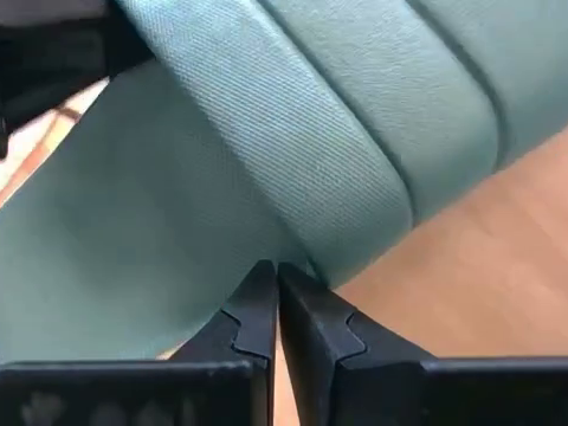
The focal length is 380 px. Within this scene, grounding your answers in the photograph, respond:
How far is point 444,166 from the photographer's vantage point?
108 millimetres

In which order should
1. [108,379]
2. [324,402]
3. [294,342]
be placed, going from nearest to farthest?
[108,379] → [324,402] → [294,342]

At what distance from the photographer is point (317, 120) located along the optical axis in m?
0.098

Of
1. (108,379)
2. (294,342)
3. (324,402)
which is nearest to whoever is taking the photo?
(108,379)

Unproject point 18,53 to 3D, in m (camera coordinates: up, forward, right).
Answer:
(0.046, 0.102, -0.076)

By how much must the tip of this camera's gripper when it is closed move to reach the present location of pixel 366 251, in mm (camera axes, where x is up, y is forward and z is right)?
(8, -4, 22)

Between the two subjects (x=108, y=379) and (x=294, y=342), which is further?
(x=294, y=342)

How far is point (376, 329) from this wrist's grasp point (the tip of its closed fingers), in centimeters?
4.3

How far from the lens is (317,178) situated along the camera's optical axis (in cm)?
9.8

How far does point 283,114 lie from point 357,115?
0.019 m

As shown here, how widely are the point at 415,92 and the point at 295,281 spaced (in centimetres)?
5.9

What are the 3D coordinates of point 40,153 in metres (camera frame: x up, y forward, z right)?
(0.062, 0.376, -0.253)

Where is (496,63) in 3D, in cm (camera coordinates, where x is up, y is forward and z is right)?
(4.1, 11.0, 5.8)

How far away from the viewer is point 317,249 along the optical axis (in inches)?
3.90

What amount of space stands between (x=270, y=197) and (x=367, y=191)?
24mm

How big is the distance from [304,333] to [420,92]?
70 millimetres

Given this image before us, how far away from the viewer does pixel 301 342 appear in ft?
0.263

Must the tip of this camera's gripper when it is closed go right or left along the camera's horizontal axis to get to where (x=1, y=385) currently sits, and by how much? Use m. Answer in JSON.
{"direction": "left", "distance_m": 0.025}

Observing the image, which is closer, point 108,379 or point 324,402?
point 108,379

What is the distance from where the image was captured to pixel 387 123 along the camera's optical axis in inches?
3.99

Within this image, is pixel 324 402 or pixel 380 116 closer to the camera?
pixel 324 402

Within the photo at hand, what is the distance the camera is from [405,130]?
0.337 ft

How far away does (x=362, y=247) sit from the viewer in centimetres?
10.4

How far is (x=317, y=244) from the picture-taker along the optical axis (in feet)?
0.325
